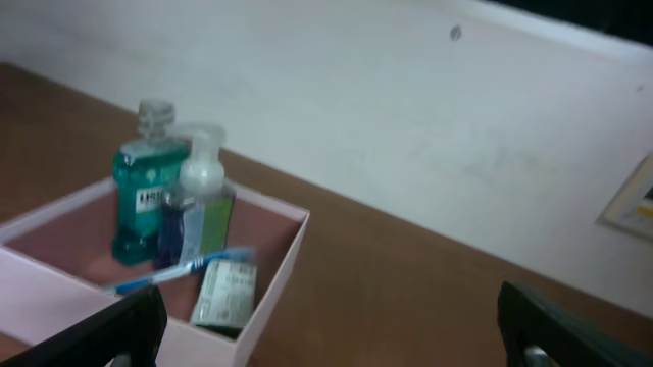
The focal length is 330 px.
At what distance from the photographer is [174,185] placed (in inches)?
12.79

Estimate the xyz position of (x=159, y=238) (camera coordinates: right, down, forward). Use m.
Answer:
(-0.170, 0.057, 0.341)

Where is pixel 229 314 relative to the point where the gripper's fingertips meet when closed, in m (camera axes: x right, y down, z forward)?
(-0.087, 0.087, 0.209)

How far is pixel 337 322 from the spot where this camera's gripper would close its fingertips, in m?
0.30

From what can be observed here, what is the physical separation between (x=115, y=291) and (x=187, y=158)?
0.467 feet

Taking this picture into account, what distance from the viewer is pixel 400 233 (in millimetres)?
594

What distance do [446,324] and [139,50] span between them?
2.459 feet

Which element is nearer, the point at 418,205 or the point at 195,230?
the point at 195,230

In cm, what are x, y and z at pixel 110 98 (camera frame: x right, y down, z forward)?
(-47.6, -18.9, 73.4)

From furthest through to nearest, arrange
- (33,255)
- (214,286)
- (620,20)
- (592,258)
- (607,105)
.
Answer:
(592,258) > (607,105) > (620,20) > (214,286) > (33,255)

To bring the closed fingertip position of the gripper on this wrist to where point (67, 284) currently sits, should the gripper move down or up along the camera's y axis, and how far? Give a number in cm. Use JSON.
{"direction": "down", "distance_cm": 3.3}

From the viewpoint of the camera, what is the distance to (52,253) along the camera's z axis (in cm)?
28.5

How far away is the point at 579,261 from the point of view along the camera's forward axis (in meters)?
0.60

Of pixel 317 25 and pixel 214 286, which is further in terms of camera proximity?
pixel 317 25

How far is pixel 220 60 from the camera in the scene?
643mm

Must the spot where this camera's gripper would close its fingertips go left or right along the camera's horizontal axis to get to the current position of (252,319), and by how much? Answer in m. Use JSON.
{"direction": "left", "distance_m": 0.049}

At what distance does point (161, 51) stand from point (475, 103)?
0.61 m

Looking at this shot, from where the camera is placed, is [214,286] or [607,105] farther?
[607,105]

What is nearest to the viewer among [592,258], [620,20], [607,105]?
[620,20]

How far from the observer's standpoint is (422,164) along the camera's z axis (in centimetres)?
61.2

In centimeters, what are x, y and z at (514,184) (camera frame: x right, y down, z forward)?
(33.8, 0.3, 58.3)

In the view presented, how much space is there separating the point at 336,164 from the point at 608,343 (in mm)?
596

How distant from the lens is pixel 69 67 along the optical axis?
0.73m

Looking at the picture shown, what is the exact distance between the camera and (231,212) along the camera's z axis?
1.207 ft

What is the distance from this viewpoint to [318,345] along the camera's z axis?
33.6 centimetres

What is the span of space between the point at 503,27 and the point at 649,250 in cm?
45.7

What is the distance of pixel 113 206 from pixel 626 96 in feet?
2.35
